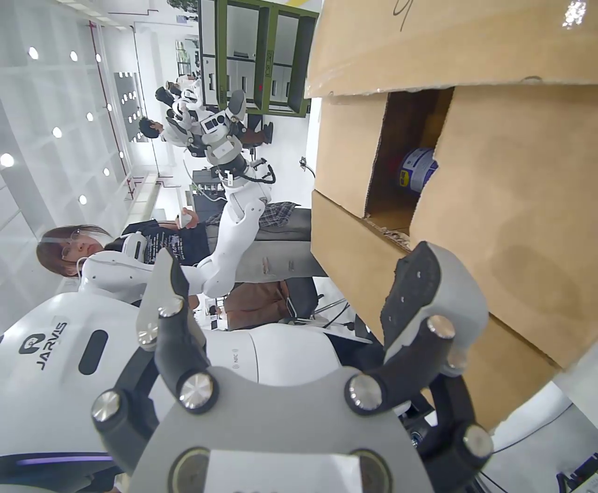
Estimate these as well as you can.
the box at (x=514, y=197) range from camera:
10.3 cm
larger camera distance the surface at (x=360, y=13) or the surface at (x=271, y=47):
the surface at (x=271, y=47)
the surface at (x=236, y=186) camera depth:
49.6 cm
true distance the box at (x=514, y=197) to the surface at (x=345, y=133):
18.9 cm
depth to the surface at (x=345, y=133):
25.5 cm
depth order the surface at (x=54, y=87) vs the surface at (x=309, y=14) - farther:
the surface at (x=54, y=87)
